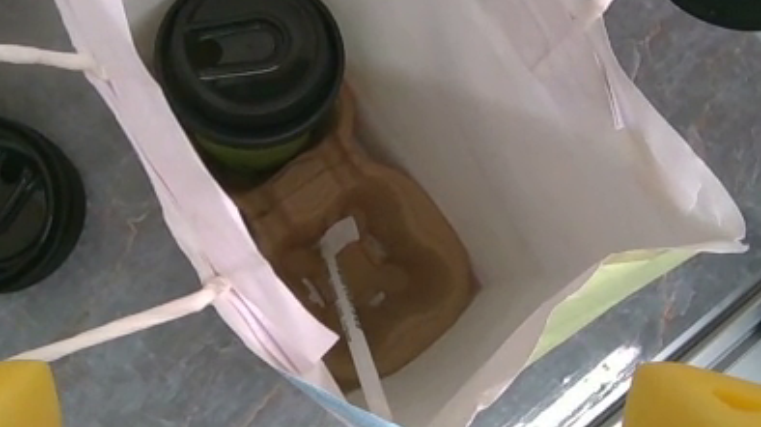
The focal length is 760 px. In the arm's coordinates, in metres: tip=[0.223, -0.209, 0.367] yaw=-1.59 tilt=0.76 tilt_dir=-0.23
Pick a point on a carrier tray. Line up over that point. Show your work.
Carrier tray: pixel (369, 248)
Where the gripper would land: (267, 368)
Error right in the image: about 0.079 m
Error up in the image: about 0.059 m
Image right, in the arm's axes = (cos(yaw), sin(yaw)) = (cos(-1.59), sin(-1.59)) = (-0.019, -1.000)
Image up, in the arm's axes = (-sin(yaw), cos(yaw)) = (1.000, -0.019)
Move = error right * image right + error up * image up = 0.079 * (-0.019, -1.000) + 0.059 * (1.000, -0.019) = (0.057, -0.080) m
Target = tip + move = (0.223, -0.209) + (0.057, -0.080) = (0.280, -0.289) m
Distance to move = sqrt(0.057^2 + (-0.080)^2) = 0.098 m
Already lined up (within 0.02 m)? 0.098 >= 0.02, so no
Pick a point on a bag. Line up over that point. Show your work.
Bag: pixel (534, 74)
Where the gripper would land: (267, 368)
Error right in the image: about 0.095 m
Error up in the image: about 0.096 m
Image right, in the arm's axes = (cos(yaw), sin(yaw)) = (cos(-1.59), sin(-1.59)) = (-0.019, -1.000)
Image up, in the arm's axes = (-sin(yaw), cos(yaw)) = (1.000, -0.019)
Move = error right * image right + error up * image up = 0.095 * (-0.019, -1.000) + 0.096 * (1.000, -0.019) = (0.094, -0.097) m
Target = tip + move = (0.223, -0.209) + (0.094, -0.097) = (0.317, -0.306) m
Distance to move = sqrt(0.094^2 + (-0.097)^2) = 0.135 m
Already lined up (within 0.02 m)? 0.135 >= 0.02, so no
